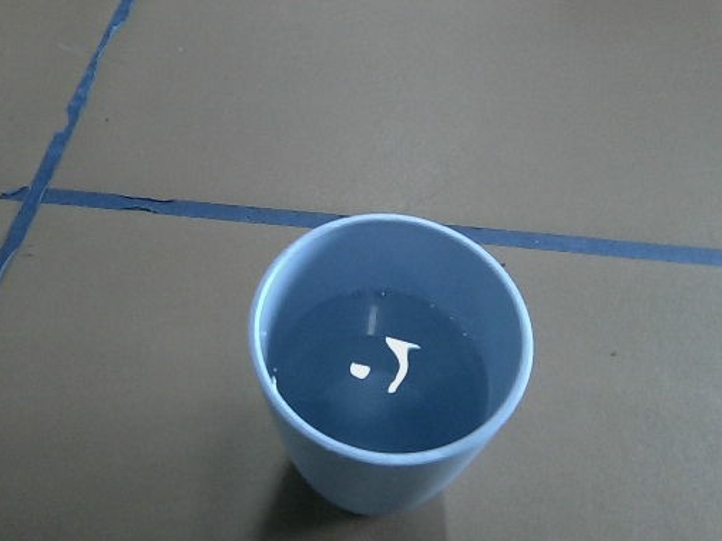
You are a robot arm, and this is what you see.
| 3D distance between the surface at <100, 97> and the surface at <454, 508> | 29.6 cm |
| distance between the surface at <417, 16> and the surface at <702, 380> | 27.7 cm |
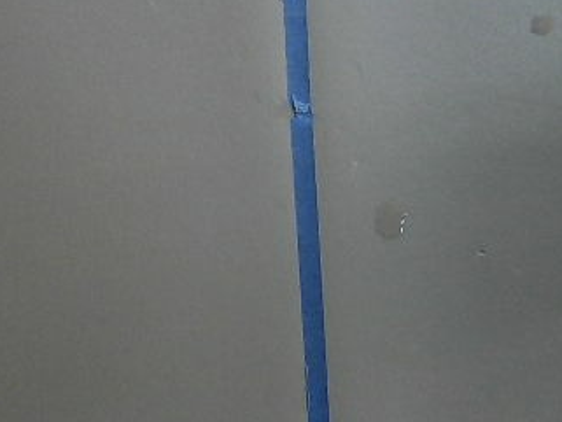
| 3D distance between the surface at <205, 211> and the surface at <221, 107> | 4.5 cm |
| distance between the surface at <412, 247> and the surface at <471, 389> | 6.9 cm |
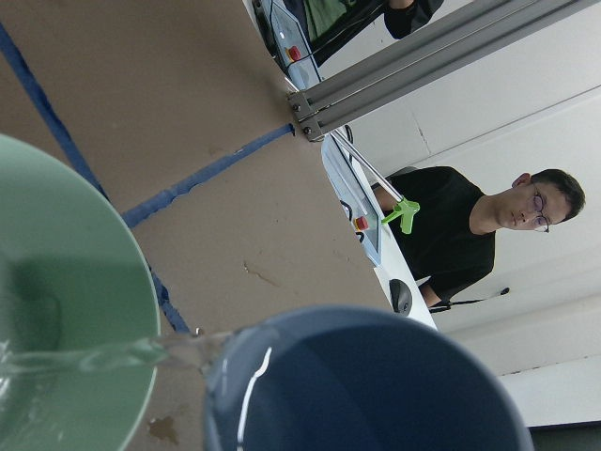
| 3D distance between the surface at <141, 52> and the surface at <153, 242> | 15.4 cm |
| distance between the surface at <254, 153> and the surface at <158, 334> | 27.9 cm |
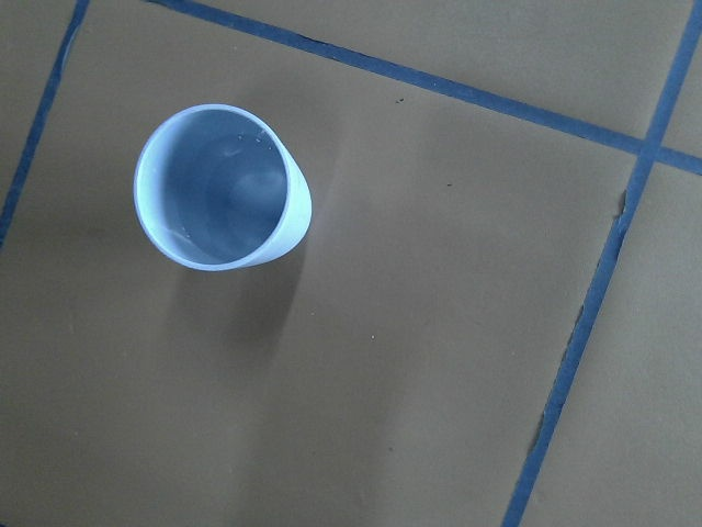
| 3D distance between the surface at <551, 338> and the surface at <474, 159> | 12.4 cm |
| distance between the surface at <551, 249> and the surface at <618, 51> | 13.2 cm |
